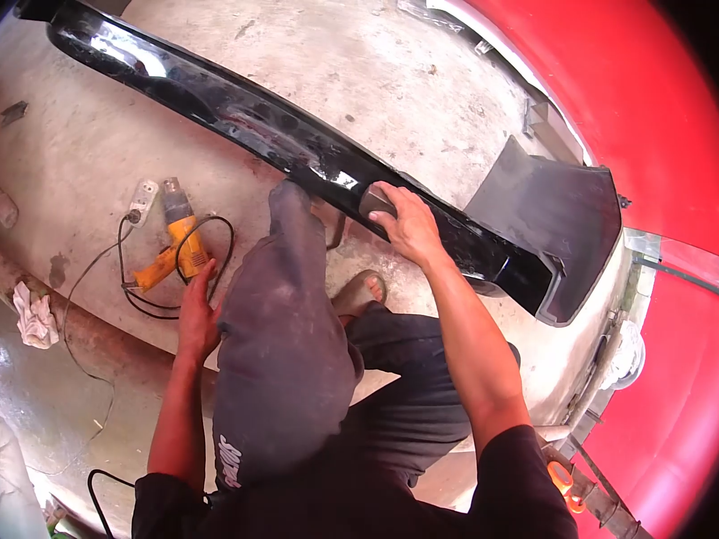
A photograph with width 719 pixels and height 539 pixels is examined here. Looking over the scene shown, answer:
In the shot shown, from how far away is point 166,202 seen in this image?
1.585 feet

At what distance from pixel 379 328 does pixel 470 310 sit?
300 mm

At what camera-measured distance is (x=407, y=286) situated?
31.89 inches

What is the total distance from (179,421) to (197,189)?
512 mm

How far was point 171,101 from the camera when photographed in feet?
1.060

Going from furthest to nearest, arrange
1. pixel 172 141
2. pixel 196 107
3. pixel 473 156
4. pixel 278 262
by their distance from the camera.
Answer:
pixel 473 156 → pixel 172 141 → pixel 196 107 → pixel 278 262

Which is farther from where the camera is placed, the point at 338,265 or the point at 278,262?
the point at 338,265

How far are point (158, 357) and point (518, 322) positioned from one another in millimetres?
1283

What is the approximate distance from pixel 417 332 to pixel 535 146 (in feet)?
3.098

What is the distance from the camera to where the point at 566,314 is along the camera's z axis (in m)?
0.519

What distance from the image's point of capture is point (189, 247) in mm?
516

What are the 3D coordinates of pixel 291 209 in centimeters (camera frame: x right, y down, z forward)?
(-9.3, -8.5, 36.9)

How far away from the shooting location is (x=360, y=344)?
1.971 feet

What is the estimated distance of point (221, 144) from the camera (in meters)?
0.536

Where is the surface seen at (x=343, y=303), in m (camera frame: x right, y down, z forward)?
(-0.040, 0.087, 0.689)

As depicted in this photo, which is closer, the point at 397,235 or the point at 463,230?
the point at 397,235

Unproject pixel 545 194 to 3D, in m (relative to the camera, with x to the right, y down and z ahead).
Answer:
(0.658, -0.265, 0.777)

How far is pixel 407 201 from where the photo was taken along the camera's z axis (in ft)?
1.337

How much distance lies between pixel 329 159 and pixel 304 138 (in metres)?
0.055

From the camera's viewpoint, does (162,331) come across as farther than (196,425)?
Yes

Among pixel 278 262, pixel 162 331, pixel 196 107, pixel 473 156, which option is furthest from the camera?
pixel 473 156

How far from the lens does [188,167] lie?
0.533 meters

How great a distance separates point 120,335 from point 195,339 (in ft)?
0.848
